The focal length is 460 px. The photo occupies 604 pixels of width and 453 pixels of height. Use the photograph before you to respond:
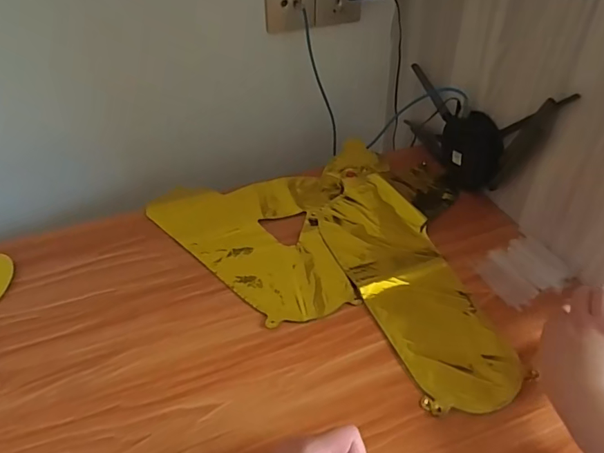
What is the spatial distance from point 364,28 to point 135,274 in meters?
0.597

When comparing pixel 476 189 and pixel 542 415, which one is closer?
pixel 542 415

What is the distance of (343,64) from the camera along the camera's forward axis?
34.55 inches

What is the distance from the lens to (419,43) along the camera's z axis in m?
0.778

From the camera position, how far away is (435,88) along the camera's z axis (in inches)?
29.44

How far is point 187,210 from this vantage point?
0.703 m

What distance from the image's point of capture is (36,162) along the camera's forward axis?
1.147 metres

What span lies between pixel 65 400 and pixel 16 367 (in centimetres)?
8.3

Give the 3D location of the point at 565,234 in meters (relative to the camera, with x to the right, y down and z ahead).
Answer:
(0.333, 0.010, 0.581)

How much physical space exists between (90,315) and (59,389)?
105 mm

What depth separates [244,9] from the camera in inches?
43.62

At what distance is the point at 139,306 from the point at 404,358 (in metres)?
0.330

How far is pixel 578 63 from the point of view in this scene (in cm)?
50.3

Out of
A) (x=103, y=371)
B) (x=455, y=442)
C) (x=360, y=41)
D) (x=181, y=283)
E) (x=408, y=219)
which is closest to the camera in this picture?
(x=455, y=442)

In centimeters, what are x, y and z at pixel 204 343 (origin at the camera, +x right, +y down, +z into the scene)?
(-11.2, 13.6, 53.2)

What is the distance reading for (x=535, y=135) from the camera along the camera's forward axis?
0.571m

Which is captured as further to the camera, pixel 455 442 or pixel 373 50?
pixel 373 50

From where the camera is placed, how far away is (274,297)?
571mm

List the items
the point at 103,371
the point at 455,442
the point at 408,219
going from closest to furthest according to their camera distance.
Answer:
the point at 455,442 → the point at 103,371 → the point at 408,219

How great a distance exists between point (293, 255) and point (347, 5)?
1.481 feet

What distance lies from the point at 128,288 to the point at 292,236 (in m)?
0.230

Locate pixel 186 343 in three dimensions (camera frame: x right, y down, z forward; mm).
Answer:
(-135, 136, 534)

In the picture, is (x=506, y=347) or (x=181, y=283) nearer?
(x=506, y=347)
